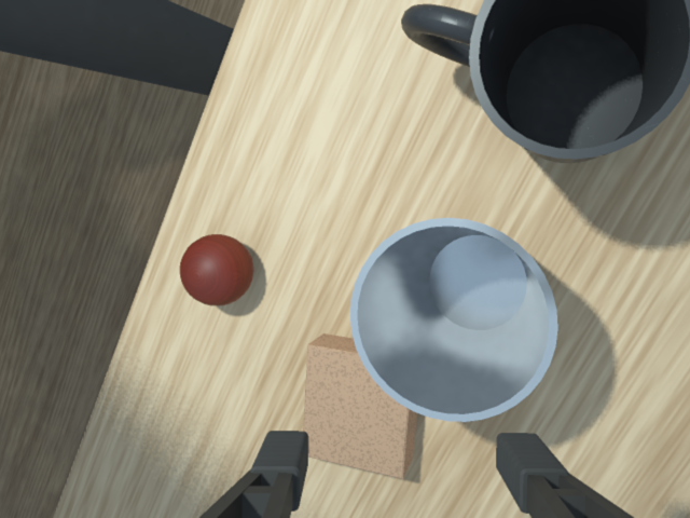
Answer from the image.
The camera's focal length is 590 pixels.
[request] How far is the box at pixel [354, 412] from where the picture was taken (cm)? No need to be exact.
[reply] Close to 31 cm.
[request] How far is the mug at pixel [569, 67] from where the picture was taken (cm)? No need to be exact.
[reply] Close to 27 cm.
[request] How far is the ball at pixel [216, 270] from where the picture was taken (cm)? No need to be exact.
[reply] Close to 31 cm.
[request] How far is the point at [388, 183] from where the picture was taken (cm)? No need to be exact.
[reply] Close to 31 cm.
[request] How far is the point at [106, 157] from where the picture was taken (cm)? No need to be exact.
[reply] Close to 117 cm.
